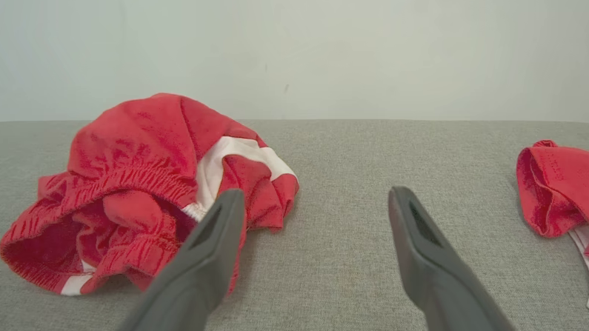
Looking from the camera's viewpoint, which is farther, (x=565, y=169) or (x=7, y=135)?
(x=7, y=135)

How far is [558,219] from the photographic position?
9.37 inches

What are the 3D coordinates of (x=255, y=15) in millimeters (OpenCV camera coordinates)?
(-60, -240, 599)

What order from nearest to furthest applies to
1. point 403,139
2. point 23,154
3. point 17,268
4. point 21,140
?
point 17,268 < point 403,139 < point 23,154 < point 21,140

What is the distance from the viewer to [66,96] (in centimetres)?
72.4

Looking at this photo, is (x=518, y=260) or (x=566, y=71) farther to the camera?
(x=566, y=71)

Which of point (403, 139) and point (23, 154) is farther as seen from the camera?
point (23, 154)

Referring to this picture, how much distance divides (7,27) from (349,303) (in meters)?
0.78

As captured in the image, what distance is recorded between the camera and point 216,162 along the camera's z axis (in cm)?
24.3

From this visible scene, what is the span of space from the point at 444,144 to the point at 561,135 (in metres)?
0.16

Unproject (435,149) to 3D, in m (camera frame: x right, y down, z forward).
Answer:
(0.148, -0.018, 0.369)

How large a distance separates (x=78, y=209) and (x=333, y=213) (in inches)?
6.65

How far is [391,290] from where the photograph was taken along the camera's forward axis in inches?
8.60

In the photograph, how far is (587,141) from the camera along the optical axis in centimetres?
38.7

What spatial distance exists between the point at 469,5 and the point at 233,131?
456 millimetres

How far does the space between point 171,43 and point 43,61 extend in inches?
10.03

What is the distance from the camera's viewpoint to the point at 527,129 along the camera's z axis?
16.50 inches

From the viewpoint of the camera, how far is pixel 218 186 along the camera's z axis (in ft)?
0.78

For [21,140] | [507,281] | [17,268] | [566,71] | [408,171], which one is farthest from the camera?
[566,71]

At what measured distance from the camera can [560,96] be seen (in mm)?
561

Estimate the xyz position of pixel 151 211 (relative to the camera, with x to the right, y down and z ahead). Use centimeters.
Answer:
(-7.4, 2.4, 19.5)

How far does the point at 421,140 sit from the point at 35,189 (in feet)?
1.27

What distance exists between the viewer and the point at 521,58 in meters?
0.55
